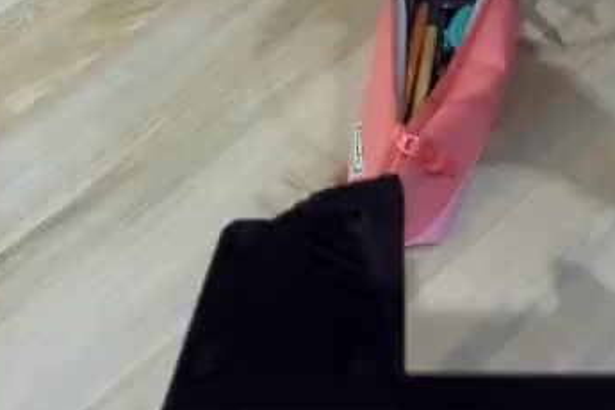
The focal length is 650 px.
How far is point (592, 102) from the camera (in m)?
0.518
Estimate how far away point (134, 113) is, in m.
0.525
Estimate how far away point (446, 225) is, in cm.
47.3
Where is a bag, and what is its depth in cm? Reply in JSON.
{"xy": [418, 138], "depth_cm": 41.6}
